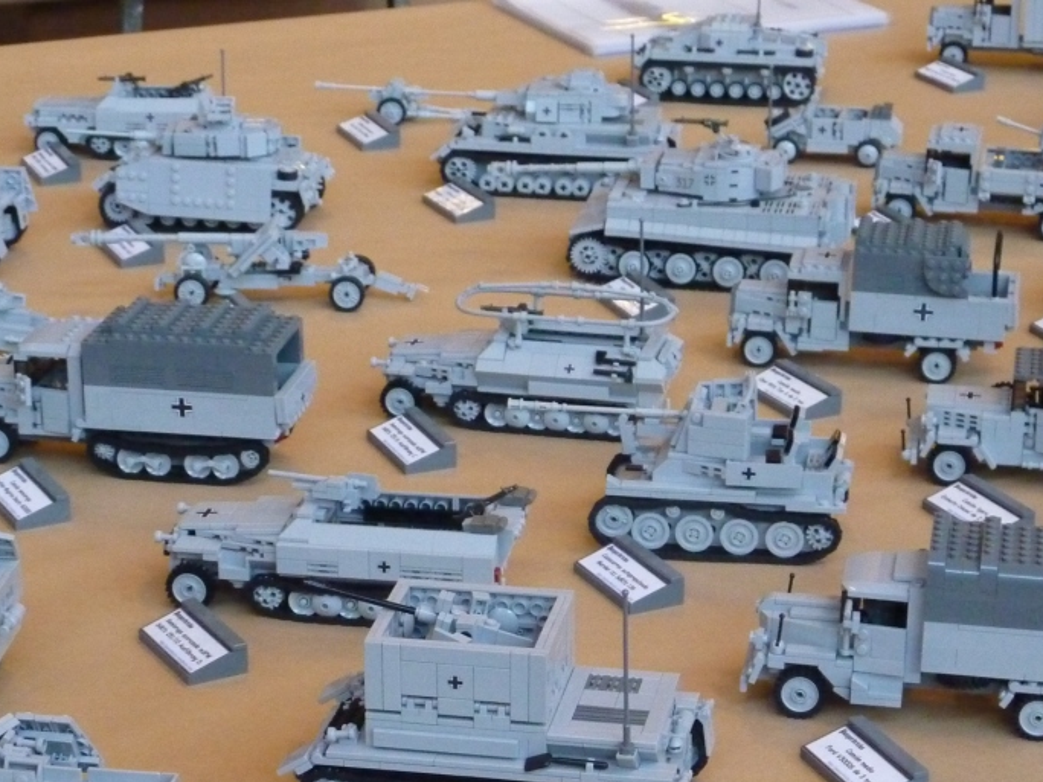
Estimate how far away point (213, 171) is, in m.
1.962
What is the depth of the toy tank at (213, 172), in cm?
200.7
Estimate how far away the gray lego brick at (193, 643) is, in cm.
142.2
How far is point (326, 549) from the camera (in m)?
1.431
